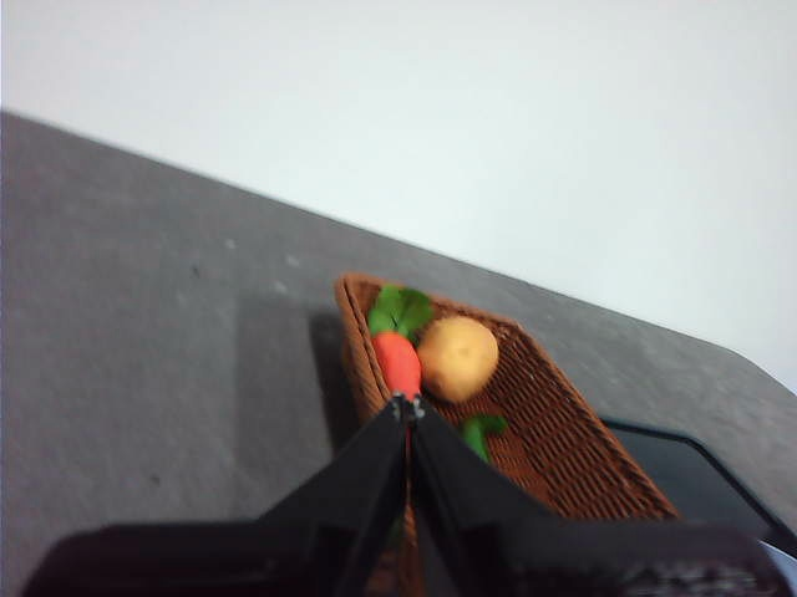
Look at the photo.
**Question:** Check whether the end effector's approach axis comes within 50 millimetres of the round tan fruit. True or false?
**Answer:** false

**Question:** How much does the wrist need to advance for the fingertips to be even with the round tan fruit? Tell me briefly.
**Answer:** Looks like 264 millimetres.

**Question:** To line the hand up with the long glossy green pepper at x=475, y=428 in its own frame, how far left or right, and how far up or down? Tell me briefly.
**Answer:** Move the gripper 47 millimetres right and 154 millimetres down.

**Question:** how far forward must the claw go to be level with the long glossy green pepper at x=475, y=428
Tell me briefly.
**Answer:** Around 228 millimetres to go.

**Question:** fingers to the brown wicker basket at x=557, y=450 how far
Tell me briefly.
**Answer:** roughly 321 millimetres

